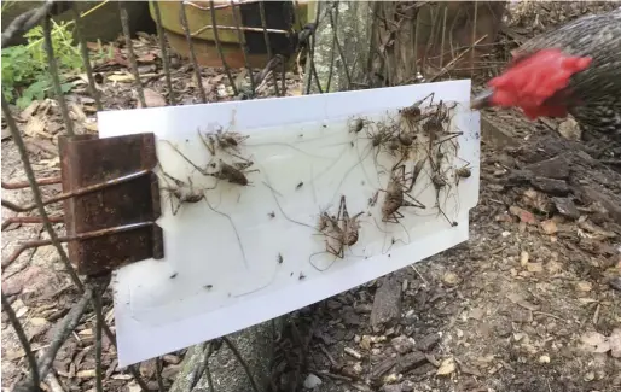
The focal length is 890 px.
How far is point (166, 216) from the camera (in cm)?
37.5
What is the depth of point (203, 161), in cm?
39.0
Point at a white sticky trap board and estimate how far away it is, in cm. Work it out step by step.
Location: (247, 232)
Opposite edges: (116, 290), (479, 120)
Span in the image = √((479 - 116)² + (290 - 120)²) = 401 px
Real span ≈ 18.5 cm
Depth = focal length × real span / span in the image = 890 × 18.5 / 401 = 41.1 cm
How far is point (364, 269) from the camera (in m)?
0.461
